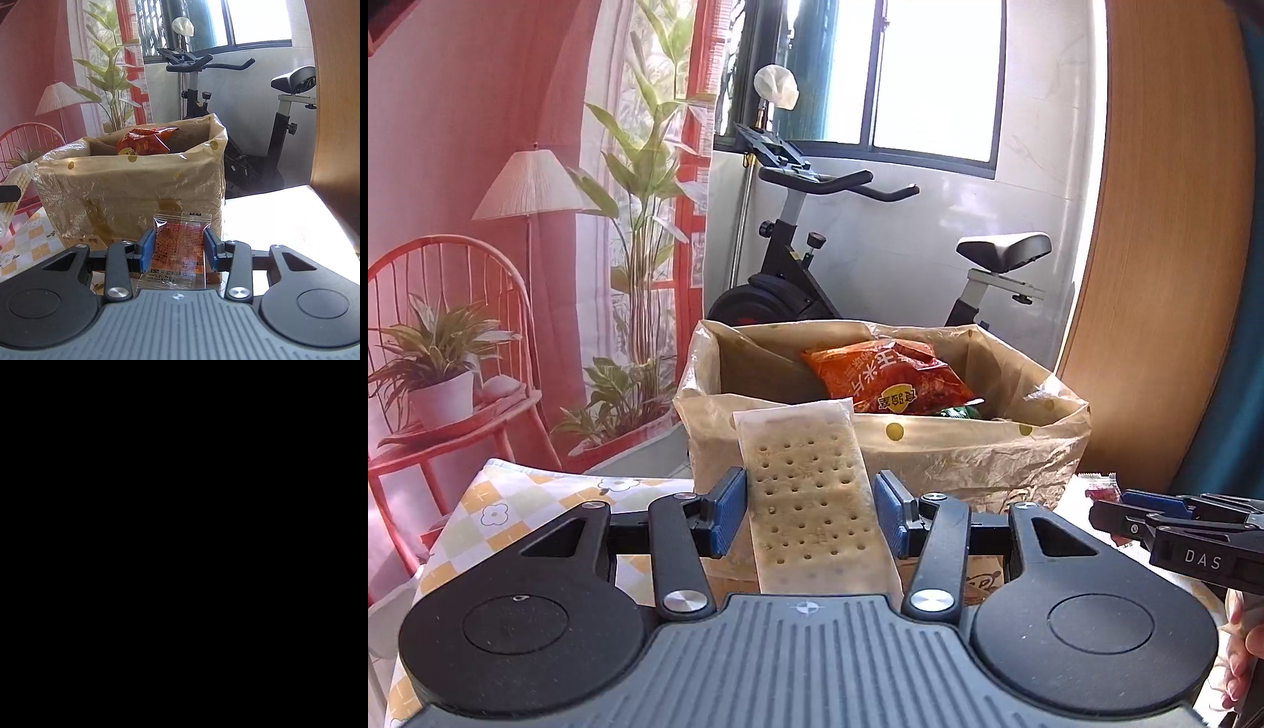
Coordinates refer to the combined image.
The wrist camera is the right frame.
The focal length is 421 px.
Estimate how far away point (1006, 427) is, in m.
0.241
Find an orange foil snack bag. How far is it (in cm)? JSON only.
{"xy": [890, 374], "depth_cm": 32.6}
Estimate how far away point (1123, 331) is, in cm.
55.2
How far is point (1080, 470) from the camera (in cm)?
64.9
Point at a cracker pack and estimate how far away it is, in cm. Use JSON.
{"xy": [810, 493], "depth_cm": 13.5}
